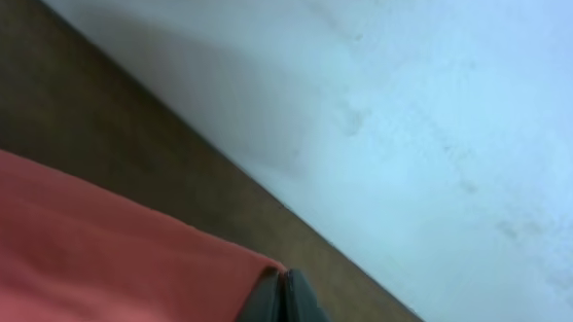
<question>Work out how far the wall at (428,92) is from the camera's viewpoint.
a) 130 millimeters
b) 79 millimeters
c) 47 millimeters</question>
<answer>a</answer>
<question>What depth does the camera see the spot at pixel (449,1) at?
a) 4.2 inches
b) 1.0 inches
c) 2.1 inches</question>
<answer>a</answer>
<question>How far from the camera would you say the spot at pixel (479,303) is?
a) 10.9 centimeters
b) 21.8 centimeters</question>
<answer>b</answer>
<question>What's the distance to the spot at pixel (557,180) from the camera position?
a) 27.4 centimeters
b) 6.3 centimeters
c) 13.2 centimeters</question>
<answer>c</answer>
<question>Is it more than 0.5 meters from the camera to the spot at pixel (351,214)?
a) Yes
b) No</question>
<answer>b</answer>
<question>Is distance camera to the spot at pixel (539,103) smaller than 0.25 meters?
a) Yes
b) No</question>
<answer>a</answer>
